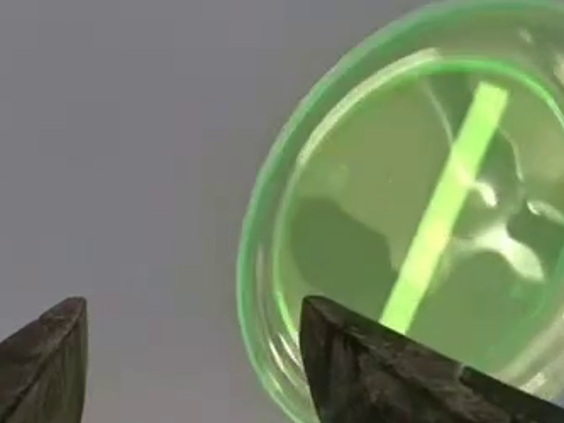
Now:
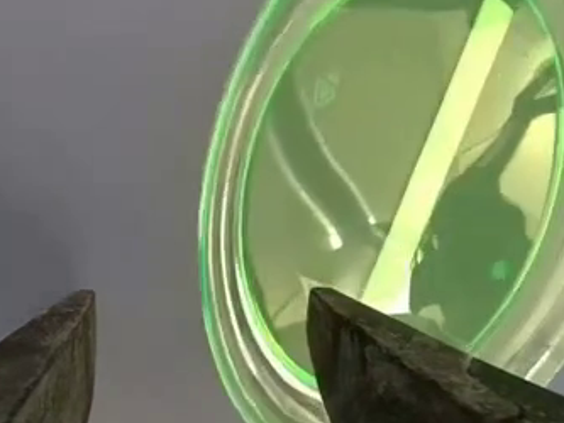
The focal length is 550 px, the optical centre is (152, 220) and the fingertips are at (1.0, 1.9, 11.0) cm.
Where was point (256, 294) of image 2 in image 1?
[288, 310]
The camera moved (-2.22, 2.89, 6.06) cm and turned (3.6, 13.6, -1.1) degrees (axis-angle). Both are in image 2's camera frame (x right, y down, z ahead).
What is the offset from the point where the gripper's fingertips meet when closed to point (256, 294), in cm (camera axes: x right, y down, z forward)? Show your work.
Same point in image 1: (288, 310)
Lens distortion: small
Corrected for the turn = (288, 310) rotated by (-3.6, -13.6, 1.1) degrees = (154, 344)
Shift in x = 154 - 256 = -102 px
Pixels from centre = 154 - 152 = 2 px
Depth = (focal length * move right - pixels from centre * move ahead) / shift = (550 * (-2.22) - 2 * 6.06) / (-102) = (-1221 - 12.12) / (-102) = -1233.12 / (-102) = 12.1 cm
Right of the camera = (x - centre x) * depth / focal length = (256 - 152) * 12.1 / 550 = 2.3 cm
Down from the camera = (y - centre y) * depth / focal length = (294 - 220) * 12.1 / 550 = 1.6 cm
From the fingertips = (right, down, depth) - fingertips = (2.3, 1.6, 12.1) - (1.0, 1.9, 11.0) = (1.3, -0.3, 1.1) cm
If I closed now, would that point be between the fingertips? maybe
